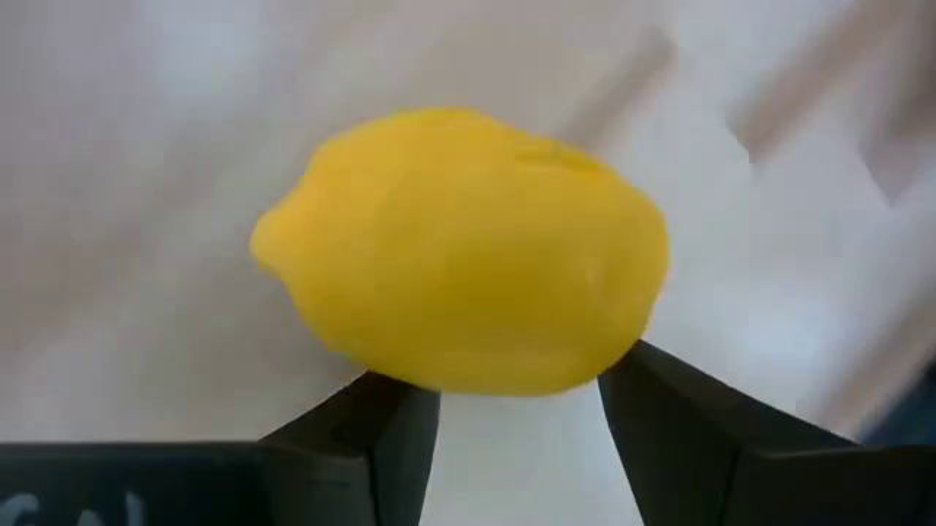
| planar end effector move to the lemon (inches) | left: 0, up: 1 |
